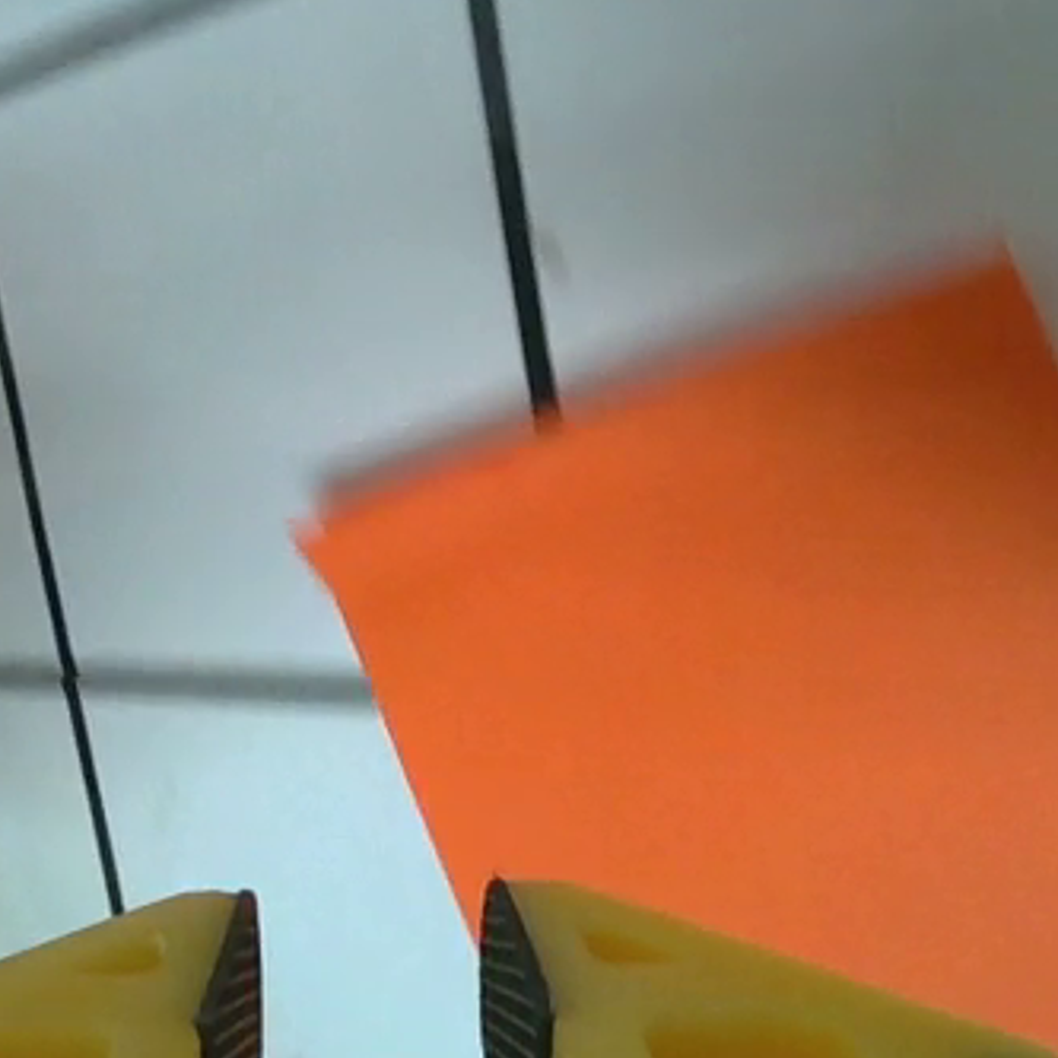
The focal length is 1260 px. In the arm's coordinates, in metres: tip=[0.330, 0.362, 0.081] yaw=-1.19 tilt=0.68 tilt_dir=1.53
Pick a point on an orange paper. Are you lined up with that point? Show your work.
Orange paper: pixel (779, 649)
Spot straight below the gripper: (725, 674)
Error right in the image ≈ 0.006 m
Error up in the image ≈ 0.004 m
Image right, in the arm's axes = (cos(yaw), sin(yaw)) = (cos(-1.19), sin(-1.19)) = (0.372, -0.928)
Image up, in the arm's axes = (-sin(yaw), cos(yaw)) = (0.928, 0.372)
Move = error right * image right + error up * image up = 0.006 * (0.372, -0.928) + 0.004 * (0.928, 0.372) = (0.006, -0.004) m
Goal = tip + move = (0.330, 0.362) + (0.006, -0.004) = (0.336, 0.358) m
Distance to move = sqrt(0.006^2 + (-0.004)^2) = 0.007 m
Lined up (within 0.02 m)? 0.007 < 0.02, so yes
